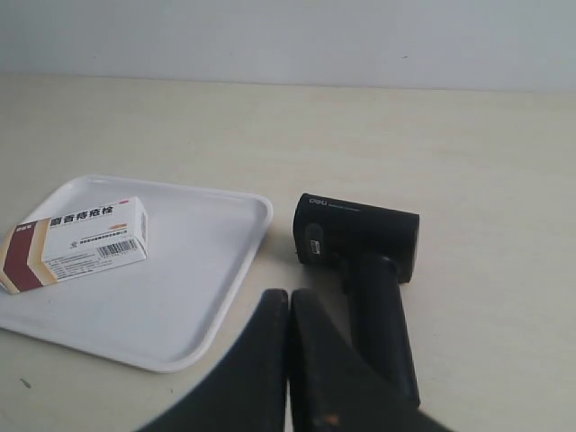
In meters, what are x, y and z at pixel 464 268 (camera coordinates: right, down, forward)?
(0.147, 0.058, 0.368)

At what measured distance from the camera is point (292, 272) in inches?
15.29

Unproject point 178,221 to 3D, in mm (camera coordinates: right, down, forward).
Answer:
(-111, 24, 457)

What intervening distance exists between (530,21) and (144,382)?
0.53 metres

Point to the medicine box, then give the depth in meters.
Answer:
(77, 241), 0.403 meters

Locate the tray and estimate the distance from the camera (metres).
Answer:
(207, 297), 0.378 metres

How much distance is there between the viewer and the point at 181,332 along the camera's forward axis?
0.35 m

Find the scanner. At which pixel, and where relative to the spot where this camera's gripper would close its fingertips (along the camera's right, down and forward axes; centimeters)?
(361,239), offset (5.4, -0.2, 21.2)

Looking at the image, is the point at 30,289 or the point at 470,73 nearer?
the point at 30,289

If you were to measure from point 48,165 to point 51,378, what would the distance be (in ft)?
1.06

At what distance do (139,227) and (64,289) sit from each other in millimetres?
85

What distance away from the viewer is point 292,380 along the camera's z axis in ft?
0.34

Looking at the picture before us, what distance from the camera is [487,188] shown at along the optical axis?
1.436 feet

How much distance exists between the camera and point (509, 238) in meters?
0.39

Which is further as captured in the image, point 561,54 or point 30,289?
point 561,54

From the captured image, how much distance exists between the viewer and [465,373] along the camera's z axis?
0.30m

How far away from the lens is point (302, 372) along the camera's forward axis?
0.08 metres

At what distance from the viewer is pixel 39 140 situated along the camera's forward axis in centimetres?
63.0

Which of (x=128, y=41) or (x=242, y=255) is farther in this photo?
(x=128, y=41)

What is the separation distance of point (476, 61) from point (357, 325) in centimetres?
40.1
